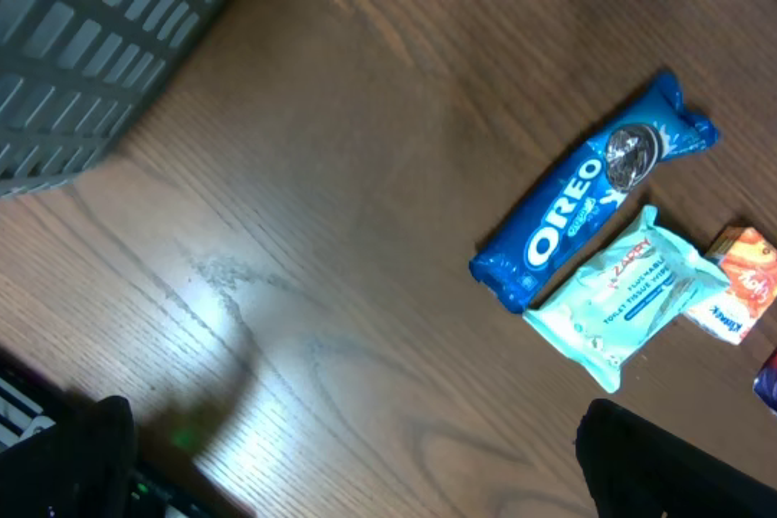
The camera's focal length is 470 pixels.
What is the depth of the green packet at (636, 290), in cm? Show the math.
Actual size ~ 11.4 cm
Endpoints: (566, 355), (688, 243)
Apparent size = sqrt((688 - 566)**2 + (355 - 243)**2) = 166 px
Distance from the camera = focal length * actual size / apparent size = 470 * 11.4 / 166 = 32.3 cm
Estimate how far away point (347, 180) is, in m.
0.357
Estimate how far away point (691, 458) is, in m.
0.069
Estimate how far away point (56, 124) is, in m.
0.240
